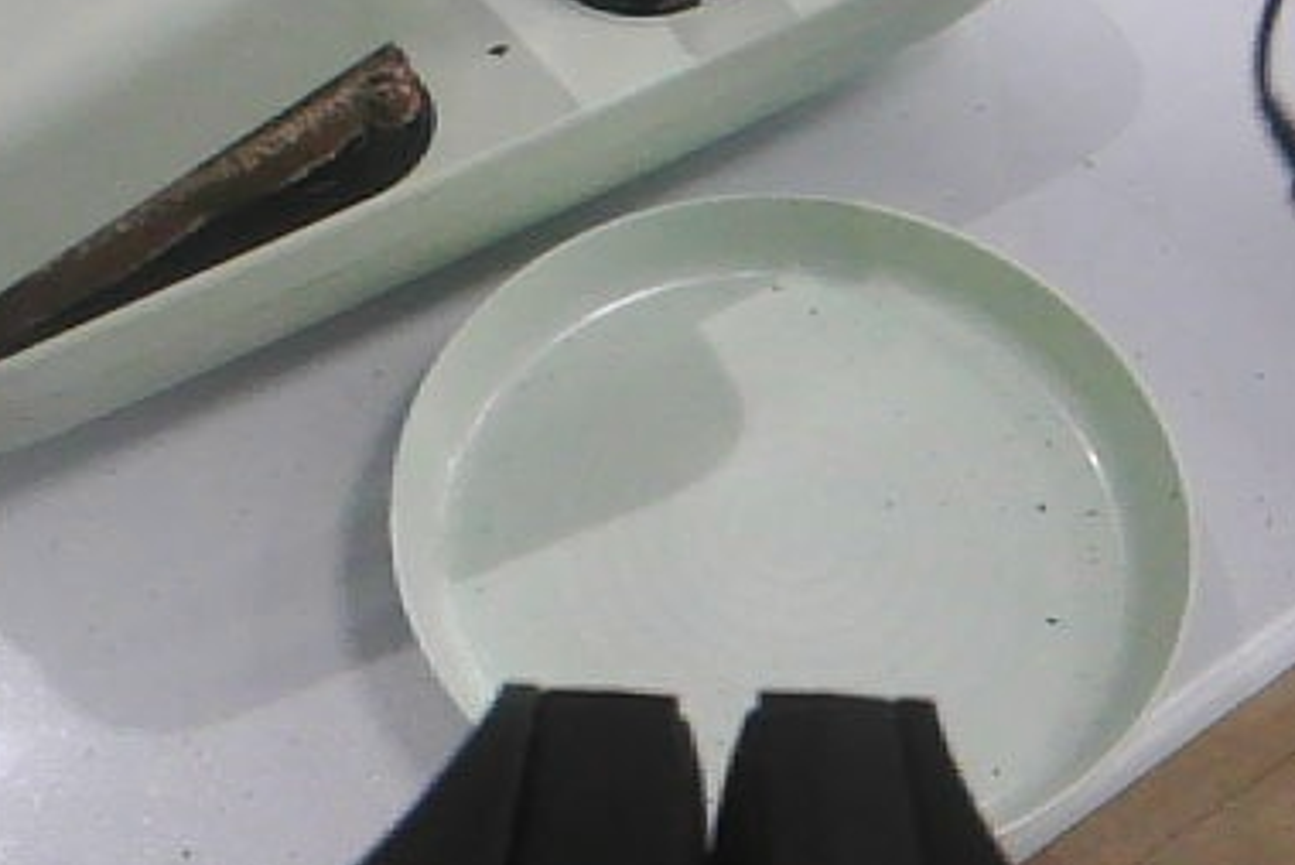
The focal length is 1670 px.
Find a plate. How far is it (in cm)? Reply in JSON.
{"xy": [753, 446], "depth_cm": 41.1}
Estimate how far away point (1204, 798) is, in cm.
121.4
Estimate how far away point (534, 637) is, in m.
0.376
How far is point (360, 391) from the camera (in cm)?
41.8
